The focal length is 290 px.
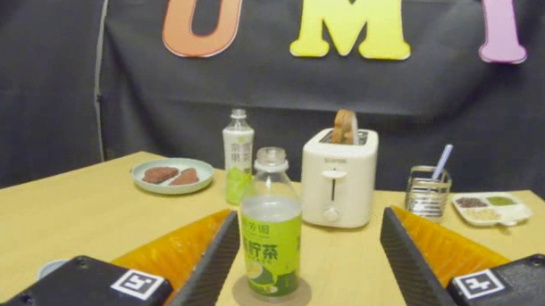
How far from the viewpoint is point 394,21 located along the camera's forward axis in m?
0.626

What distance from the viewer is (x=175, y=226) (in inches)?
18.22

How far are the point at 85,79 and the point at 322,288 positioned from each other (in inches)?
40.46

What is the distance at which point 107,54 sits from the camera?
0.880 metres

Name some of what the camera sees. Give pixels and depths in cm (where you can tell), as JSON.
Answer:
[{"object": "clear plastic green-labelled bottle", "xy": [271, 224]}, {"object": "round brown coaster", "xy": [272, 298], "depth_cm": 29.2}]

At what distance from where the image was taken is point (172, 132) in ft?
2.809

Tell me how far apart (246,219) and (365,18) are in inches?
26.13

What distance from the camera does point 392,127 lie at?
2.259ft

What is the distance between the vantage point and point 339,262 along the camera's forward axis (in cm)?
38.5

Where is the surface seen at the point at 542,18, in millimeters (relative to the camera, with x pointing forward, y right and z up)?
(442, 759, 392)

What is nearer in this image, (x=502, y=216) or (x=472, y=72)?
(x=502, y=216)

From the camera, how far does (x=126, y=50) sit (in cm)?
84.1

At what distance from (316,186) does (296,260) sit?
0.216m

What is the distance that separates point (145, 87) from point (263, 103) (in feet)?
1.340

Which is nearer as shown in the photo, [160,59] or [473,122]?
[473,122]

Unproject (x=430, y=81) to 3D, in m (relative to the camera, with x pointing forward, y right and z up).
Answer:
(0.627, 0.397, 0.195)

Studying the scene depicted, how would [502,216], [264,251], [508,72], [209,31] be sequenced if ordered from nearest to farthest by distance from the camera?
[264,251], [502,216], [508,72], [209,31]

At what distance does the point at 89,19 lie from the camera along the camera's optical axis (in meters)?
0.803
